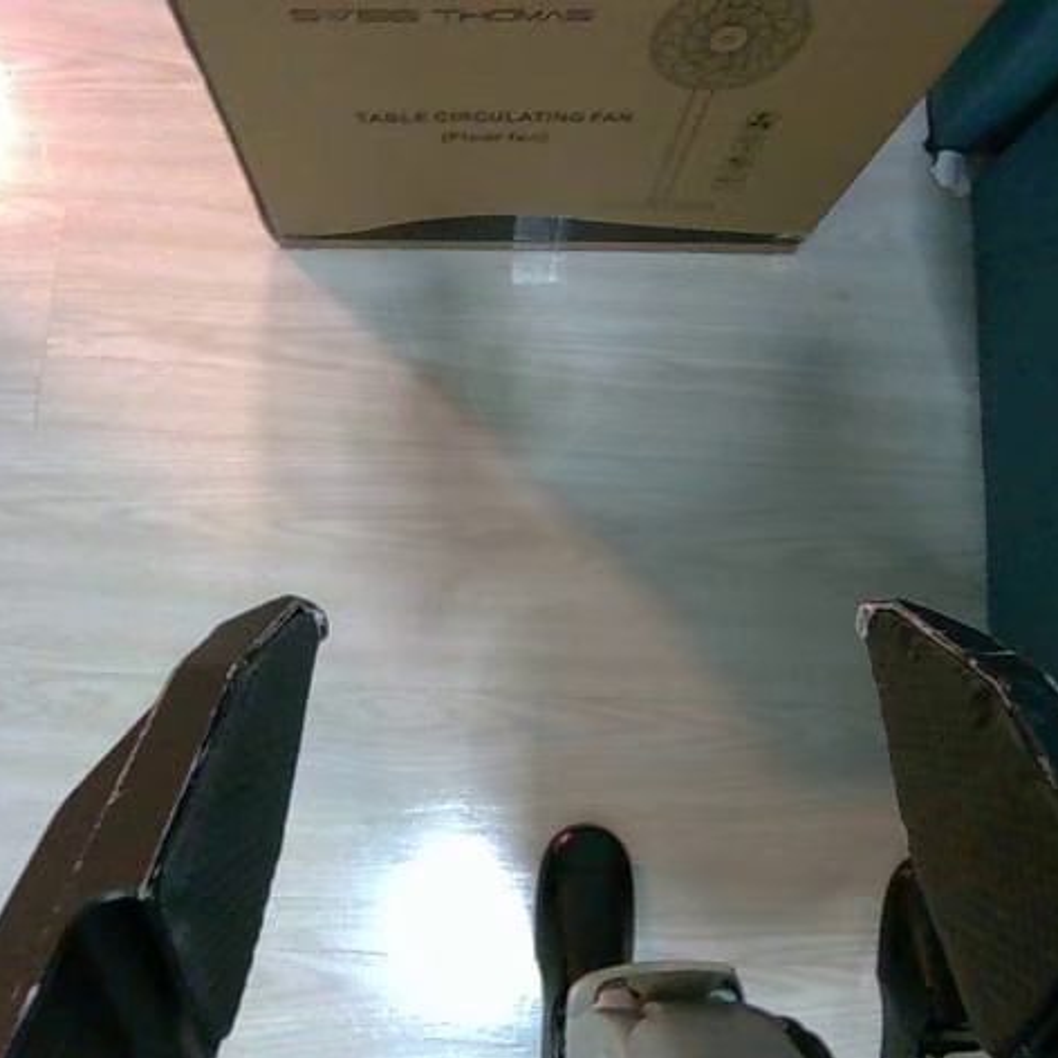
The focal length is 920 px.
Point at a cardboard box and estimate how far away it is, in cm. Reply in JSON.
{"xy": [577, 110], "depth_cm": 51.8}
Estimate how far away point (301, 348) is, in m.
0.703
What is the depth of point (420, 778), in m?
0.636
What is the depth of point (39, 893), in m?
0.067
